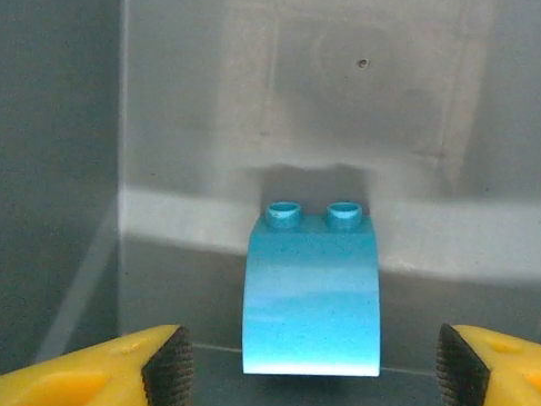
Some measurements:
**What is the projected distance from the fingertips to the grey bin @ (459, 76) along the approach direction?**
5 centimeters

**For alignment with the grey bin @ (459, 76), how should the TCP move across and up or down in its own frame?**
4 centimeters right, then 5 centimeters up

